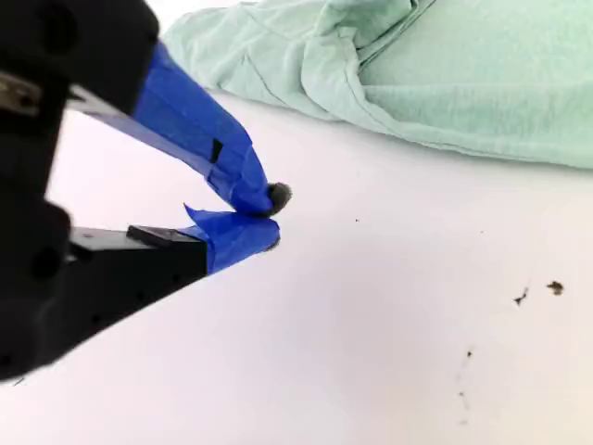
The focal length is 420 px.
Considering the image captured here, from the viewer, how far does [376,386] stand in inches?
5.93

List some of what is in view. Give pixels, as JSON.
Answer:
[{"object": "shirt", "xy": [463, 83]}]
